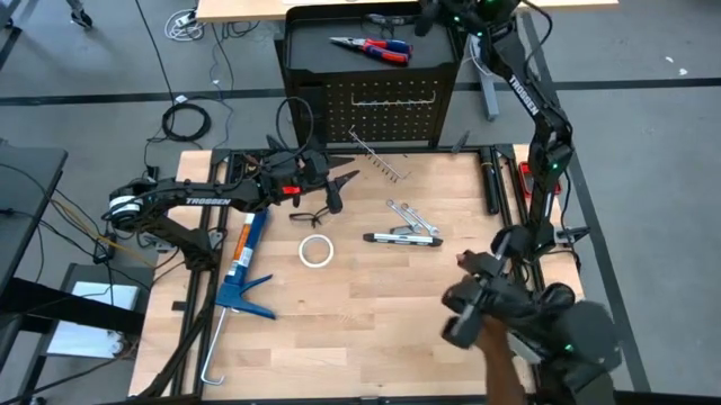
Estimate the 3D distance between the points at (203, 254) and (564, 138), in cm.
89.0
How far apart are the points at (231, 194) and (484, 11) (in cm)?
63.1
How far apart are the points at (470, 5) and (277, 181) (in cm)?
53.4
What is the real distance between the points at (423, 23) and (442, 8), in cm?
6.7
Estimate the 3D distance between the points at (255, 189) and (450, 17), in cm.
55.7
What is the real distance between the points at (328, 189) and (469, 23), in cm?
46.7
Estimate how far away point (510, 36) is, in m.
0.720
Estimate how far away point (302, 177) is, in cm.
82.8
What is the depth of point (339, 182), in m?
0.843
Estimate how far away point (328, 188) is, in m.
0.854
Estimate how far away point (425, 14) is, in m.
0.696
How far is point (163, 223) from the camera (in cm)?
77.9
